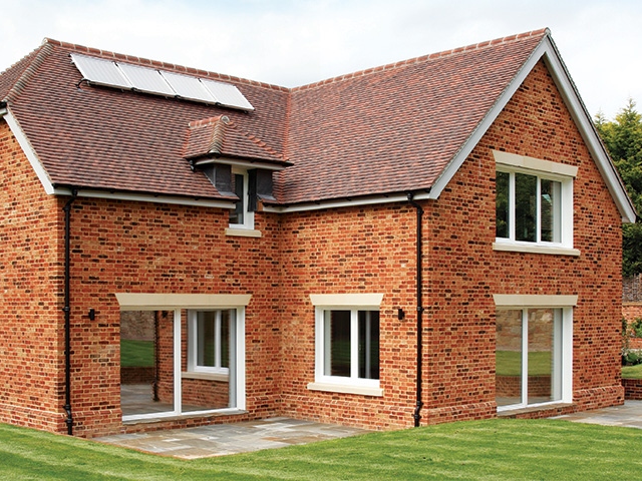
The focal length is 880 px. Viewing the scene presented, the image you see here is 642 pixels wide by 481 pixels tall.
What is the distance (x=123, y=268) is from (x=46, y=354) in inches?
77.7

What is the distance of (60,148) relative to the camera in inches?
602

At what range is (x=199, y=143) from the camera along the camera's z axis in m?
17.4

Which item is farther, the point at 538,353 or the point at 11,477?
the point at 538,353

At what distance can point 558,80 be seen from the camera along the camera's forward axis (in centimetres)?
1833

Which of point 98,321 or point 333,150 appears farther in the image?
point 333,150

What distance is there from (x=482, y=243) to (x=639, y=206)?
142ft

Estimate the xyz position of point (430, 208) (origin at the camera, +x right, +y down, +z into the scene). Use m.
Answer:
(1.90, -0.55, 15.46)

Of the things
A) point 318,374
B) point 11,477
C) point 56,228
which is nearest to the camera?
point 11,477

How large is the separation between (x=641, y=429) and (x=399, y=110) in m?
7.80

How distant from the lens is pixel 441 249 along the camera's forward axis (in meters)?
15.7

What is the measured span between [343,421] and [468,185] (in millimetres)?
4912

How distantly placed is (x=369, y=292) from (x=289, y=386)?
9.27 ft

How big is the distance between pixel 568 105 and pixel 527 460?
30.3ft

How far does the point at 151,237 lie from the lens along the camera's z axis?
1577 cm

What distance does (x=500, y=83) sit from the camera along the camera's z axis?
1718cm

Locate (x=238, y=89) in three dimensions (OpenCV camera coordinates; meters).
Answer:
(-2.01, -3.67, 21.40)

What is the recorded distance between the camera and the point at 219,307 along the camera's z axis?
55.3 ft

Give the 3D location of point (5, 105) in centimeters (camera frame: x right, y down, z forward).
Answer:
(-559, -239, 1539)

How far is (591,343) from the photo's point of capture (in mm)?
19010

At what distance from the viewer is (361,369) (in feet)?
53.6

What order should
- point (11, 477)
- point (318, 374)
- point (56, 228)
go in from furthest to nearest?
1. point (318, 374)
2. point (56, 228)
3. point (11, 477)

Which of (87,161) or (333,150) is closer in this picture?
(87,161)
